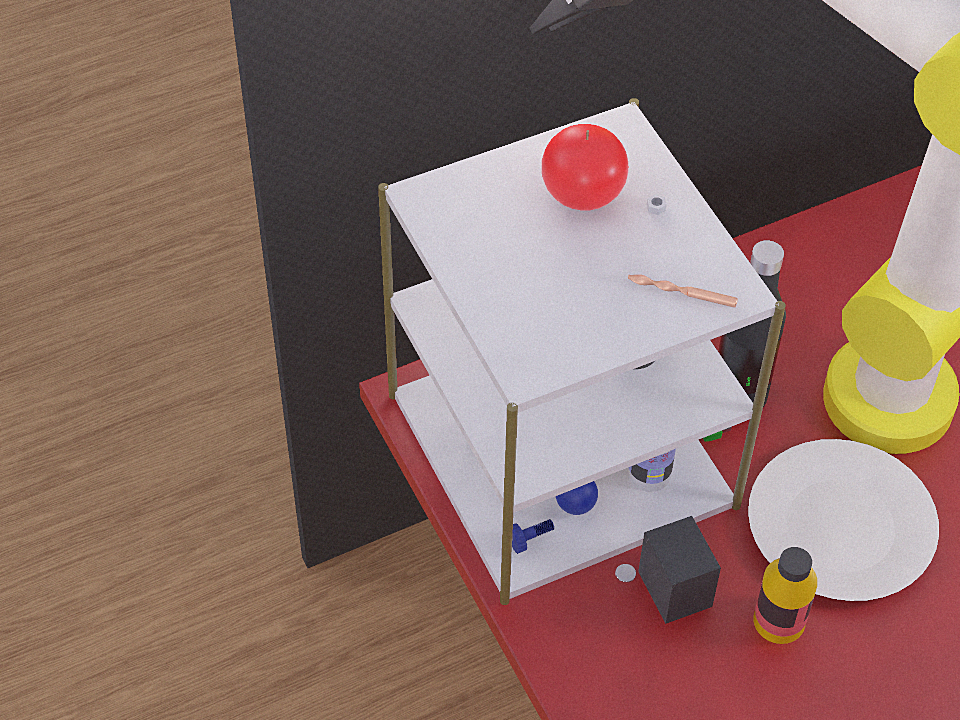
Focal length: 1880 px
[request] what depth is the plate near (x=846, y=517) at
A: 1.89 meters B: 0.91 meters
[reply] A
[request] what depth is the coin near (x=625, y=573) at
A: 1.85 meters B: 3.99 meters
[reply] A
[request] what depth is the ball near (x=579, y=499) at
A: 3.56 meters B: 1.85 meters
[reply] B
